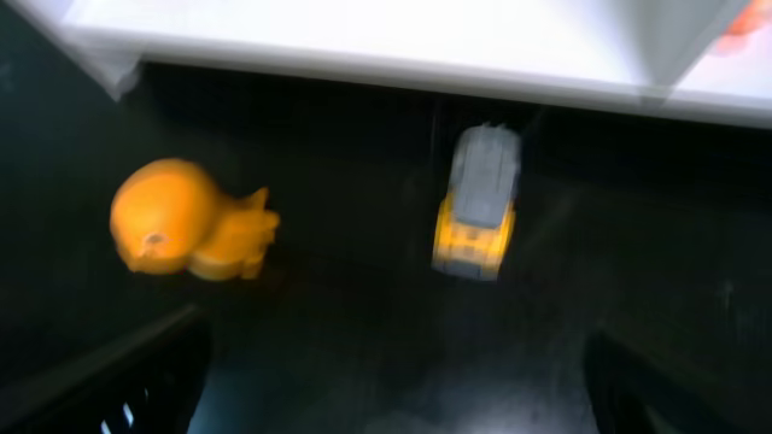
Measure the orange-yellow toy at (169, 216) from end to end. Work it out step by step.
Real span ≈ 12.6 cm
Endpoints: (111, 210), (275, 228)
Span in the image = √((275 - 111)² + (228 - 210)²) = 165 px
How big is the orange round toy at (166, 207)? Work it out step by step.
Real span ≈ 8.0 cm
Endpoints: (127, 262), (196, 166)
Span in the image = √((196 - 127)² + (262 - 166)²) = 118 px
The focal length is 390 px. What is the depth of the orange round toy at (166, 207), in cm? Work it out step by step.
Depth = focal length × real span / span in the image = 390 × 8.0 / 118 = 26.4 cm
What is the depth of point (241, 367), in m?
0.330
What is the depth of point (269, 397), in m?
0.318
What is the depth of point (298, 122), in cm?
41.8
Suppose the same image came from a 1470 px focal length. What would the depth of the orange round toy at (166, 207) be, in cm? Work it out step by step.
Depth = focal length × real span / span in the image = 1470 × 8.0 / 118 = 99.7 cm
